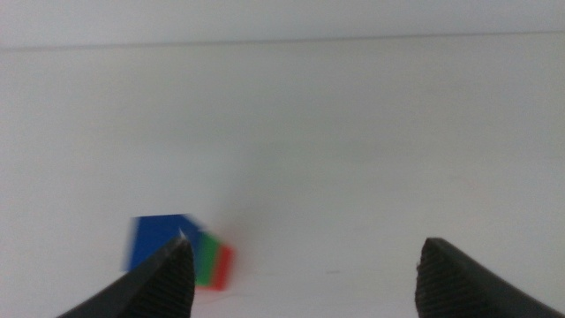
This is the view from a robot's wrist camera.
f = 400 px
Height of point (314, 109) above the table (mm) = 0
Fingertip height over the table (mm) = 376
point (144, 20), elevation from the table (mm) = 67
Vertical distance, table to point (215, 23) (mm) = 60
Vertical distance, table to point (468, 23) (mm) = 45
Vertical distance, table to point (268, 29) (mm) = 46
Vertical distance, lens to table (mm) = 497
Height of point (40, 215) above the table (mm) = 0
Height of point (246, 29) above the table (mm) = 47
